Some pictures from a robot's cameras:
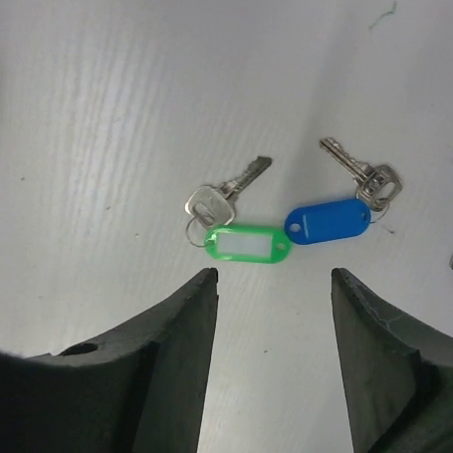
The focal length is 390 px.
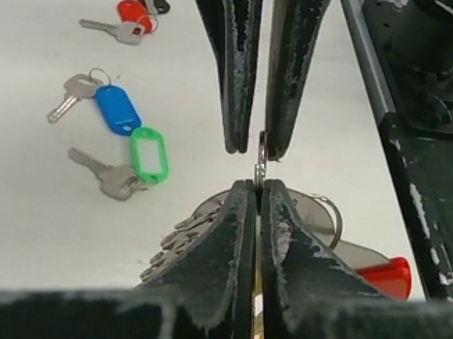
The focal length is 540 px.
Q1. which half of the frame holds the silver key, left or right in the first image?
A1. Right.

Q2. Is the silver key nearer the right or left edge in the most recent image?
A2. Left.

